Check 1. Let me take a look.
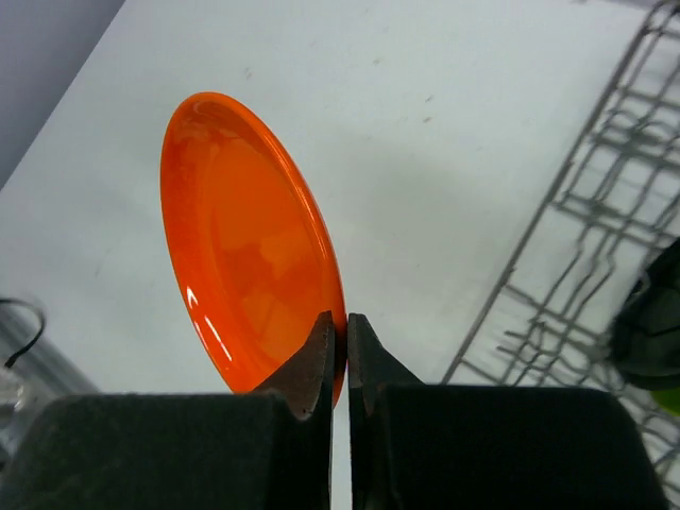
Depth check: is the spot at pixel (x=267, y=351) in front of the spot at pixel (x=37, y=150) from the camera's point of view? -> yes
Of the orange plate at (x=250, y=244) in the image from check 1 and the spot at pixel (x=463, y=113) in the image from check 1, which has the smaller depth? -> the orange plate at (x=250, y=244) in the image from check 1
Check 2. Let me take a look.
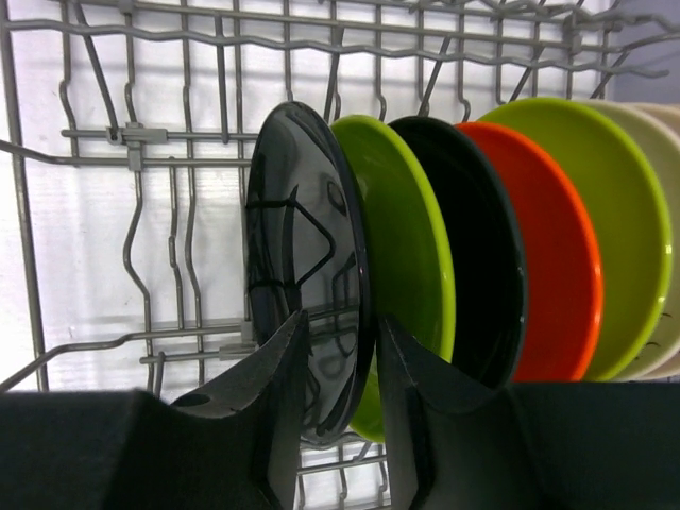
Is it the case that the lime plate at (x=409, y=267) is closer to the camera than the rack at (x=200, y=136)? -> yes
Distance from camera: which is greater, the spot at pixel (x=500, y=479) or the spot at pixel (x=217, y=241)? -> the spot at pixel (x=217, y=241)
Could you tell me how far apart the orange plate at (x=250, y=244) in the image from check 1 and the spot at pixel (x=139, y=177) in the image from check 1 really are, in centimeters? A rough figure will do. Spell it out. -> forty-five centimetres
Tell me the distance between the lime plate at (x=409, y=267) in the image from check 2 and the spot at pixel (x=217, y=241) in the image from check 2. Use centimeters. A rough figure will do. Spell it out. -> fourteen centimetres
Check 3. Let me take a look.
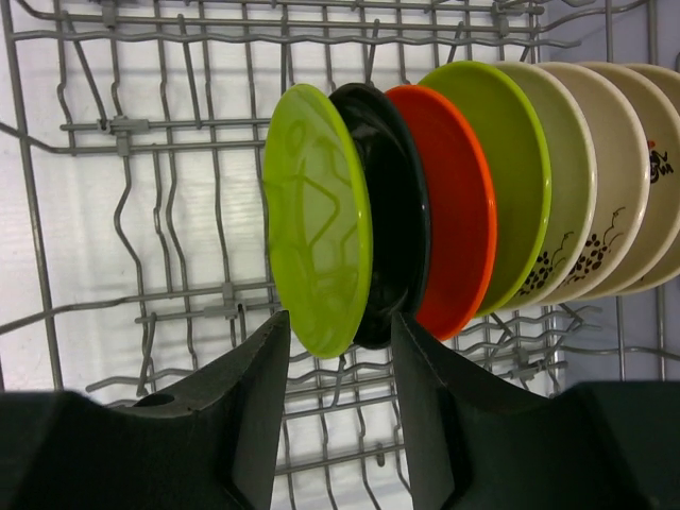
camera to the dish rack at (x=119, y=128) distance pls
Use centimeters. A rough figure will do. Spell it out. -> twenty-seven centimetres
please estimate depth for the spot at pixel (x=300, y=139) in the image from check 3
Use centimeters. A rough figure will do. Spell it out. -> twenty-two centimetres
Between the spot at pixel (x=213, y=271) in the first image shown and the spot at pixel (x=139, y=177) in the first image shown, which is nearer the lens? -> the spot at pixel (x=213, y=271) in the first image shown
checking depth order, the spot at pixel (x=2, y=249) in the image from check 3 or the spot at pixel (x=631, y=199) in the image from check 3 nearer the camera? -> the spot at pixel (x=631, y=199) in the image from check 3
